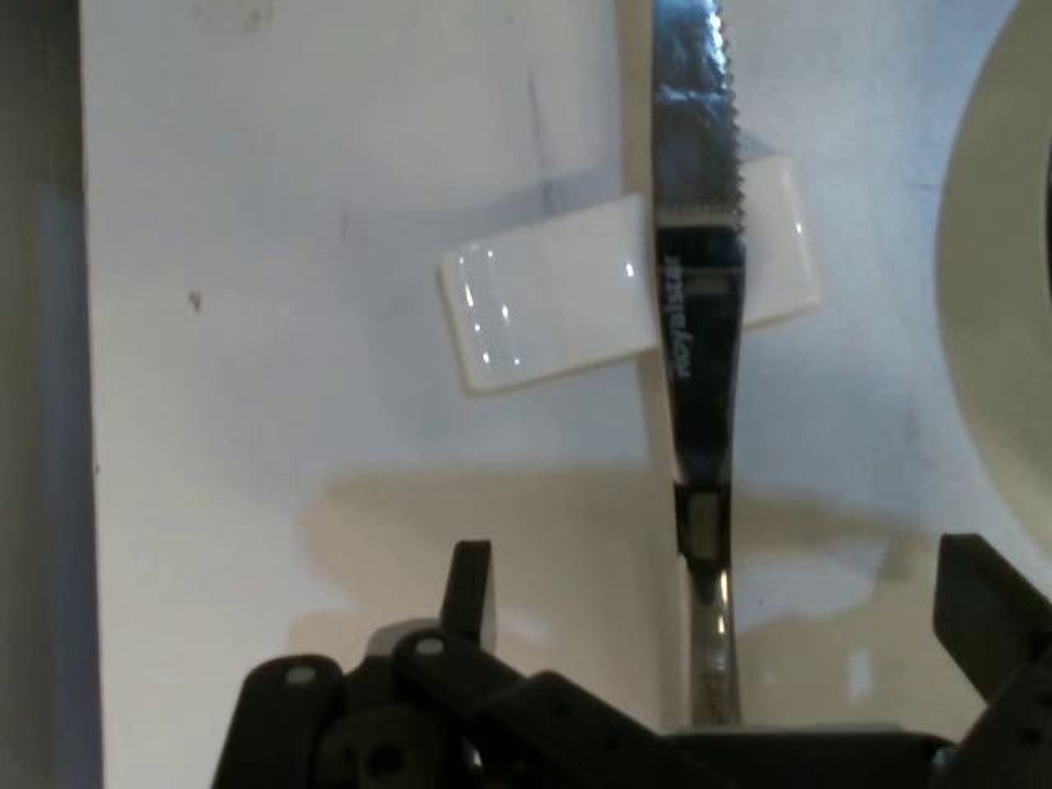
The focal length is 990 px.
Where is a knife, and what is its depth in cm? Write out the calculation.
Pixel: (699, 258)
Opposite edges: (666, 363), (735, 360)
Span in the image = √((735 - 666)² + (363 - 360)²) = 69 px
True span ≈ 1.3 cm
Depth = focal length · true span / span in the image = 990 · 1.3 / 69 = 18.7 cm
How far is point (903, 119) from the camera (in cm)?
20.2
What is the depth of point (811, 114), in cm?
20.5
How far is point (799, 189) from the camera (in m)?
0.19
